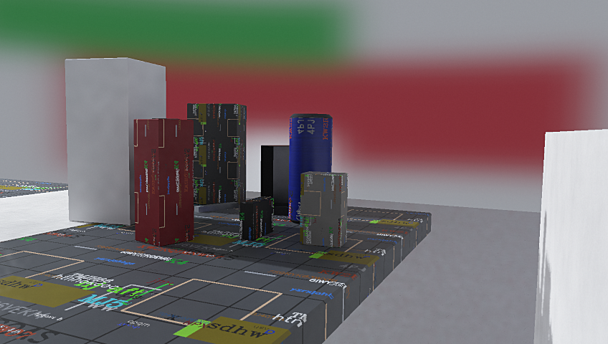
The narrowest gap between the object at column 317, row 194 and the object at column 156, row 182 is 4in.
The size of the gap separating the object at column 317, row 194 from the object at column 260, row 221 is 2in.
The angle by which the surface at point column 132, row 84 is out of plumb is 0°.
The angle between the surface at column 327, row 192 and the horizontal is 90°.
